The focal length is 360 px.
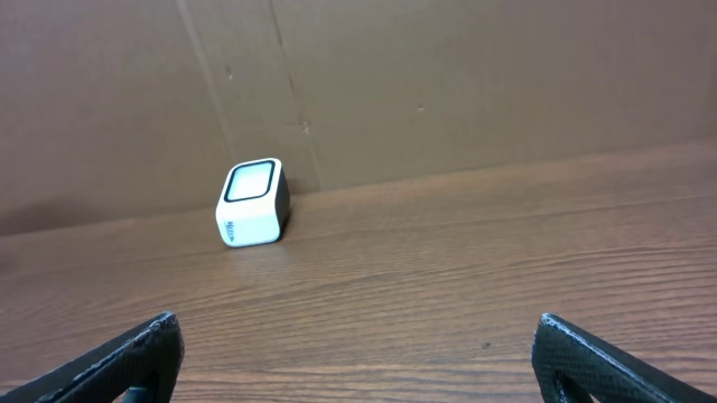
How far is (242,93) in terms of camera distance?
1.970 ft

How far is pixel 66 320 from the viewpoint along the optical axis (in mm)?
451

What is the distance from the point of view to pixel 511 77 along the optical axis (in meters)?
0.541

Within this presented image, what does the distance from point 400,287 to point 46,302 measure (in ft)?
1.621

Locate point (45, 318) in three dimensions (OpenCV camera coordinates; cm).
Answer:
(-39.9, 15.3, 46.3)

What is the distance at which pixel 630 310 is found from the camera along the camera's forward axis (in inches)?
11.73

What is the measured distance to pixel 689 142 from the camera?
1.779 feet

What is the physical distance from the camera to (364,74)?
0.564 meters

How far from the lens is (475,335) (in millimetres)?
308

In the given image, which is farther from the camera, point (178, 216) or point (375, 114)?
point (178, 216)

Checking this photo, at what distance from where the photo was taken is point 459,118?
575 mm

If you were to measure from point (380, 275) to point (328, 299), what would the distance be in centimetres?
6.3

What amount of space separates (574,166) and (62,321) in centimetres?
73.6

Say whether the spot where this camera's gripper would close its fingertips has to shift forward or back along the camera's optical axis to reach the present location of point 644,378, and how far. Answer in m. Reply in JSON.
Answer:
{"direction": "back", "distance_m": 0.034}

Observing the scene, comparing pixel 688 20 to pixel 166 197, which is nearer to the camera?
pixel 688 20

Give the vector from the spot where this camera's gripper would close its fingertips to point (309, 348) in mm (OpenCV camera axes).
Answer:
(-42, 102, 238)

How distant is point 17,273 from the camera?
60.3 cm

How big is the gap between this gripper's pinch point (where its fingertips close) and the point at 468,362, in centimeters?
23.1

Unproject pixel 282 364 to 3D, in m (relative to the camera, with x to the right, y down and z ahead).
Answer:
(-0.064, 0.146, 0.322)

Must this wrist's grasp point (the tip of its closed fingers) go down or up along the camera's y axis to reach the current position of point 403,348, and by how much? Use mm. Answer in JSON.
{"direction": "down", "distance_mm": 93}

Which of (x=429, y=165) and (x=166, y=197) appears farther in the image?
(x=166, y=197)

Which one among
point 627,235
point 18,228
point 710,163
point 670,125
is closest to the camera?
point 627,235

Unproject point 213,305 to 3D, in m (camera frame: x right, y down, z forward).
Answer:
(-0.164, 0.122, 0.419)

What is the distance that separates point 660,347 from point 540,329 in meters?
0.259

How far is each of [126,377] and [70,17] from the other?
0.732 meters

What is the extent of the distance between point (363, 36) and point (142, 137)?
0.437 m

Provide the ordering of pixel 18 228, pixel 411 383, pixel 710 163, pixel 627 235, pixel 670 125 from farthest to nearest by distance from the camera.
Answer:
pixel 18 228
pixel 670 125
pixel 710 163
pixel 627 235
pixel 411 383
